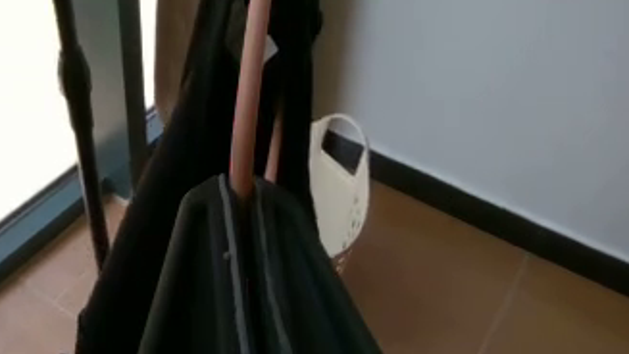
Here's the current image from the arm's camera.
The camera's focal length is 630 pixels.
Q1. camera to the point at (397, 197) distance pls
No need to be exact. Say it as you would aloud.
A1. One hundred seventy-five centimetres.

Q2. Tell me the distance from the viewpoint to the point at (568, 133). No need to be exact. Say it as you would aloud.
A2. One hundred forty-five centimetres.

Q3. Please report the distance between the lens and the point at (45, 102). No need to be exact. Say it as you would aloud.
A3. One hundred forty-eight centimetres.

Q4. From the camera, how far is the point at (418, 114)? No need to be exact. Say it as you would aloud.
A4. One hundred sixty-one centimetres.

